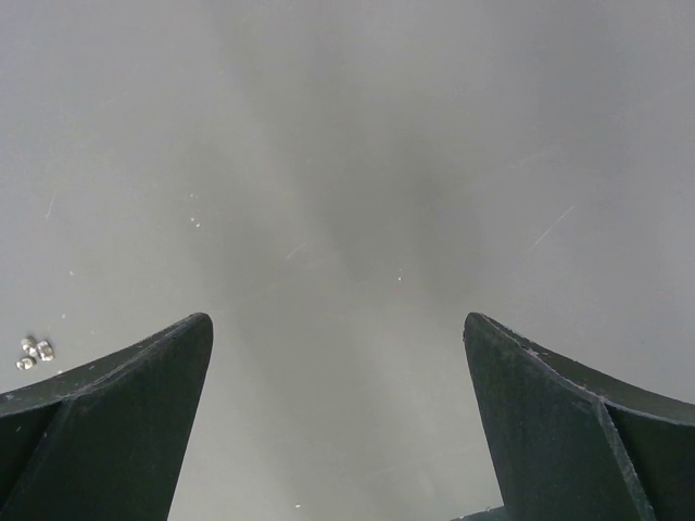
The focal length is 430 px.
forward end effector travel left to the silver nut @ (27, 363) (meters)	0.071
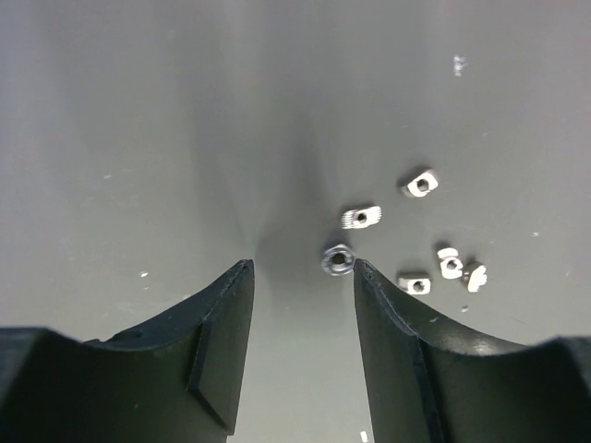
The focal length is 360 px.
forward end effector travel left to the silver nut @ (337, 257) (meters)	0.008
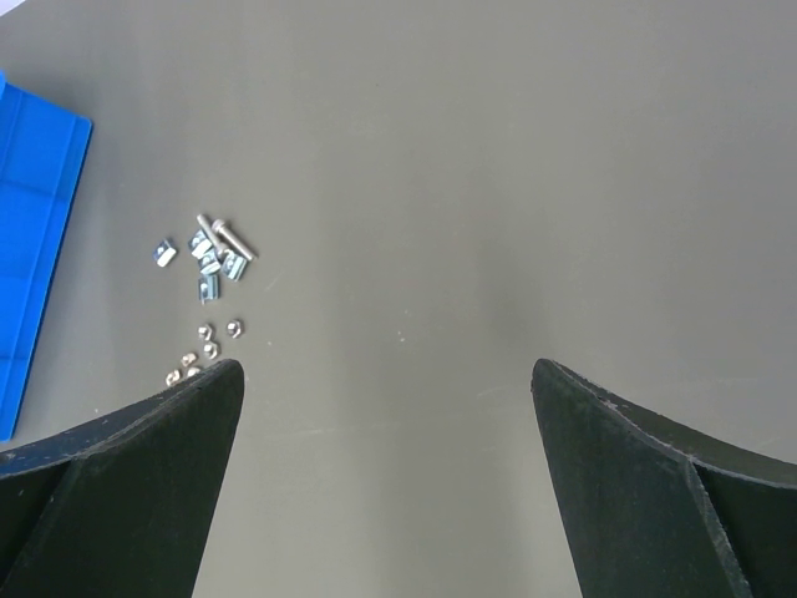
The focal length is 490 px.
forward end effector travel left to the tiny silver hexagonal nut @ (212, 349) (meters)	0.148
